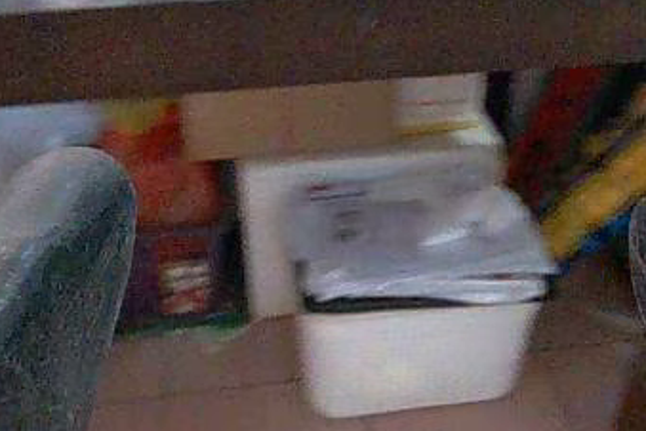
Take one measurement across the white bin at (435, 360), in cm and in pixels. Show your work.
Real size ~ 29.9 cm
Opposite edges: (301, 367), (522, 356)
Size in the image = sqrt((522 - 301)**2 + (367 - 356)**2) = 221 px
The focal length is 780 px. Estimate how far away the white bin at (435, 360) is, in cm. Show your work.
Depth = focal length * real size / size in the image = 780 * 29.9 / 221 = 105.5 cm
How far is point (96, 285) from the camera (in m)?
0.086
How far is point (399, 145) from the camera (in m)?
1.145
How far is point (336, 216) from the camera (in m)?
1.040
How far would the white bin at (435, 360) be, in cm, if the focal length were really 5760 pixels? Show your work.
Depth = focal length * real size / size in the image = 5760 * 29.9 / 221 = 779.3 cm
